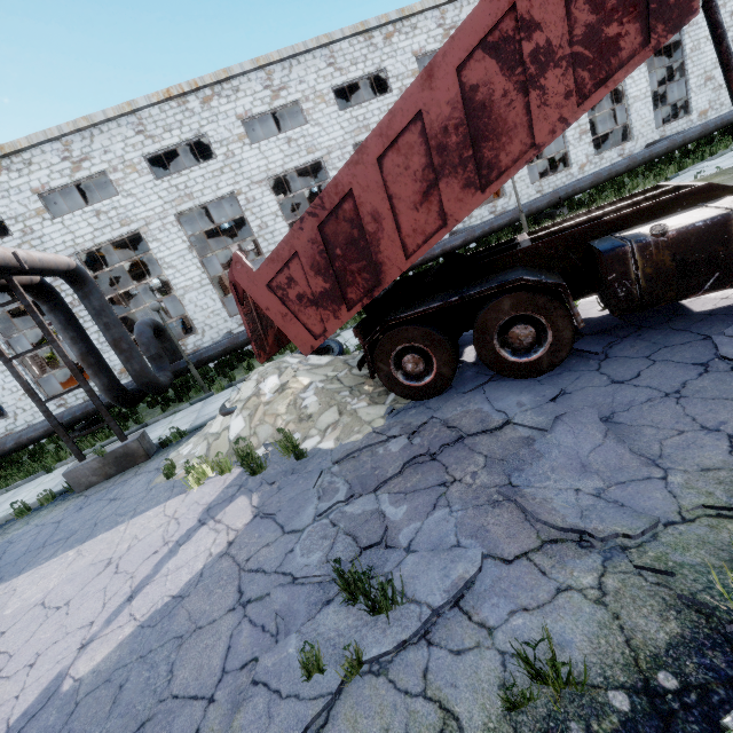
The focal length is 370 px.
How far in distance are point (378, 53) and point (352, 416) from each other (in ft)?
63.0

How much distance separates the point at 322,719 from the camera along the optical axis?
7.80ft

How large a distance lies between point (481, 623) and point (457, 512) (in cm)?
106

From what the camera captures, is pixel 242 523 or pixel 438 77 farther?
pixel 242 523

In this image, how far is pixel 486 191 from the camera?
13.6 feet

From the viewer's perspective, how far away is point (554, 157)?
32812mm

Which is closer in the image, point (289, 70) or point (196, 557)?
point (196, 557)

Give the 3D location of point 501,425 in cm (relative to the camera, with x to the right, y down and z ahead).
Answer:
(163, 71, 443)

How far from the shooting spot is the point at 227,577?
3.95 metres

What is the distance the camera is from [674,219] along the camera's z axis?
409 cm

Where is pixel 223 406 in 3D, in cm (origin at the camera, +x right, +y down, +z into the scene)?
(-301, 83, 773)

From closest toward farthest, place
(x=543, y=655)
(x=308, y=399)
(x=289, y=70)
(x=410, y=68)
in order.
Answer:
(x=543, y=655) < (x=308, y=399) < (x=289, y=70) < (x=410, y=68)

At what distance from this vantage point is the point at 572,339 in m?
4.73

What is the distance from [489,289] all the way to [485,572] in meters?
3.28

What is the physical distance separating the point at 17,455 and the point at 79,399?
10.1ft

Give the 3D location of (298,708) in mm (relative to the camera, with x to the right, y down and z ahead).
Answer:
(-452, 2270, 2434)

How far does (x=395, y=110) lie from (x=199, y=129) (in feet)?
53.1

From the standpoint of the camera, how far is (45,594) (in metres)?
5.09

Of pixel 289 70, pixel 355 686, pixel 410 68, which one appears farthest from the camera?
pixel 410 68

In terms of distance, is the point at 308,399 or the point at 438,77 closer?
the point at 438,77

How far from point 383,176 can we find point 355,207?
50cm

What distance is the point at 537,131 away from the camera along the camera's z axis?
3787mm

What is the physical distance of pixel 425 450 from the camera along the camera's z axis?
4449 mm
